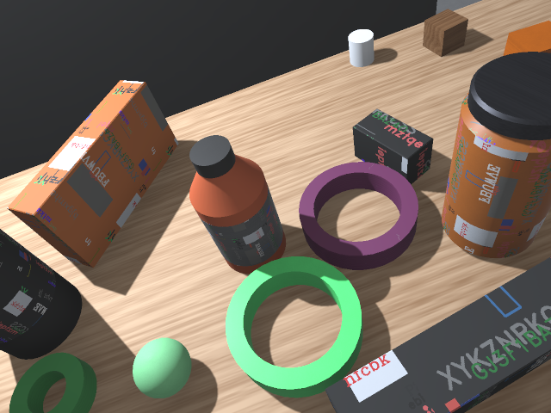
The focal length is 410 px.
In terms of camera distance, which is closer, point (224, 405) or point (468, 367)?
point (468, 367)

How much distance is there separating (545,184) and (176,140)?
1.246ft

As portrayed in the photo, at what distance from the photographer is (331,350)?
289 millimetres

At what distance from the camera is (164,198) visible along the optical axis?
449 mm

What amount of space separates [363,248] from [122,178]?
25.5 cm

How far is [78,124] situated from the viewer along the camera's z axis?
0.80 meters

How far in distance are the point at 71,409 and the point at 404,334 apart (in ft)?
0.84

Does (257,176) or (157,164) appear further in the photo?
(157,164)

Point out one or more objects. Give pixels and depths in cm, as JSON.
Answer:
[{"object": "box", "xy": [98, 175], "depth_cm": 39.5}, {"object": "cylinder", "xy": [361, 47], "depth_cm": 49.6}]

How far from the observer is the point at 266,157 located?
454 mm

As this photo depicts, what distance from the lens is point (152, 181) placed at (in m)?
0.47

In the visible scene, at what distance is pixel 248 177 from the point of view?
0.30 m

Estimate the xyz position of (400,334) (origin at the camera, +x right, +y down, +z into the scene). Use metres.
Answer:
(0.094, 0.096, 0.309)

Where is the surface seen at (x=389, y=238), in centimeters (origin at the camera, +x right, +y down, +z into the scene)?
(9.3, 2.6, 33.3)

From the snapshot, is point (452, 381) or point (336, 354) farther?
point (336, 354)

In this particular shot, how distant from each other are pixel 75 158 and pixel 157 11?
0.43 meters

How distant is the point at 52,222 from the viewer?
1.173 ft

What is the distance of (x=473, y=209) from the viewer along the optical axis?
29.2 centimetres
